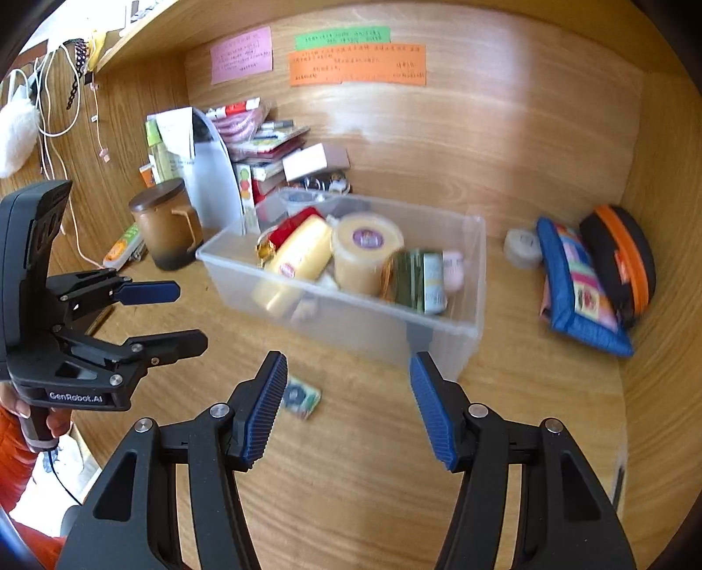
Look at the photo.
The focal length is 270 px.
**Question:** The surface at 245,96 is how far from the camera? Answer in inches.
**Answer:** 14.2

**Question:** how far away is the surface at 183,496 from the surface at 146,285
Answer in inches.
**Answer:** 6.7

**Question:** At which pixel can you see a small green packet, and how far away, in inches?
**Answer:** 303,397, 7.6 in

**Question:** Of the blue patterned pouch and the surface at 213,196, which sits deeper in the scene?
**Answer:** surface at 213,196

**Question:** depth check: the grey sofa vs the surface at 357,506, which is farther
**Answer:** not in this picture

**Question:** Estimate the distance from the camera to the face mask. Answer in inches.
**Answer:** not in frame

